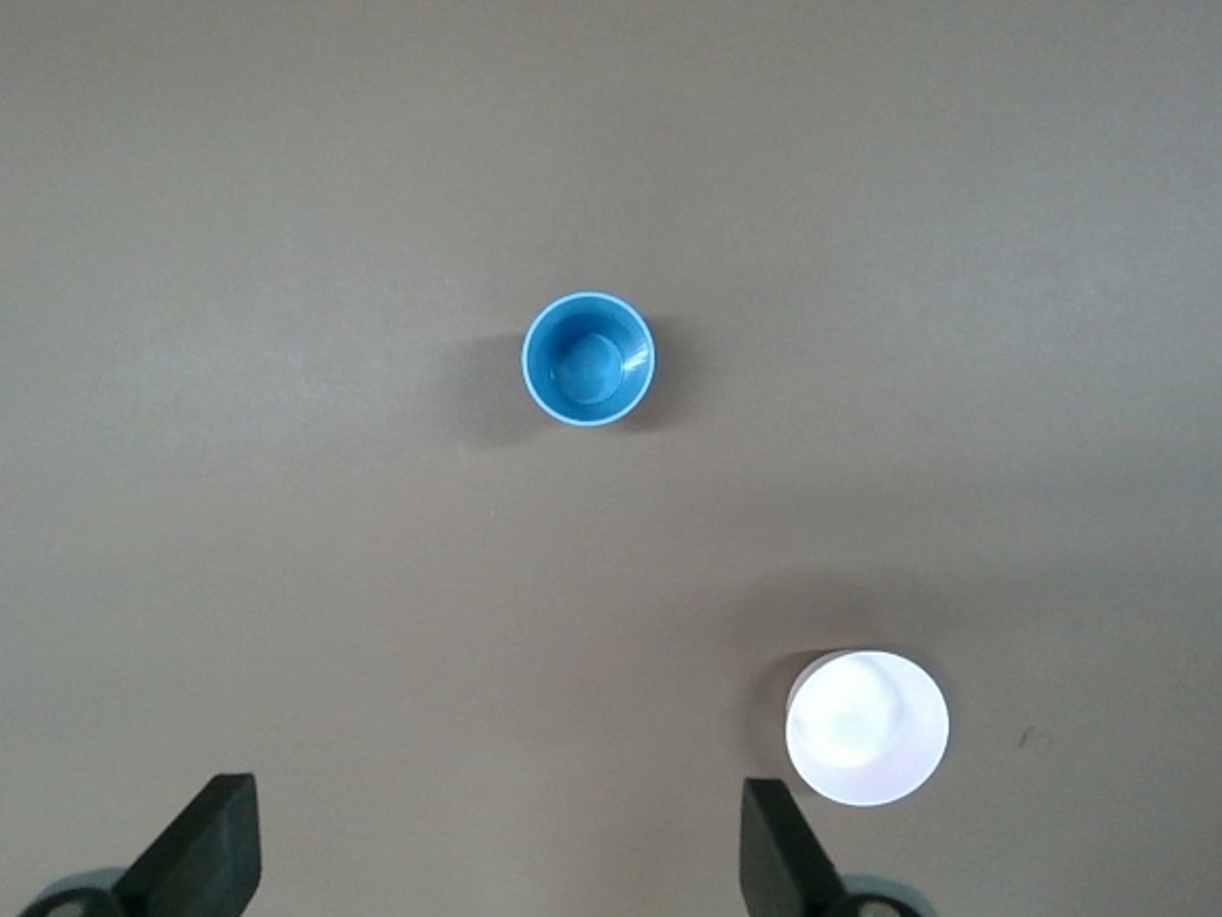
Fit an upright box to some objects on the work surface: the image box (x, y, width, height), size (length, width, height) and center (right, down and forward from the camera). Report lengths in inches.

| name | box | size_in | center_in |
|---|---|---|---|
| blue cup | [521, 292, 136, 134] | [3.4, 3.2, 3.1] | [-0.6, -2.7, 23.0] |

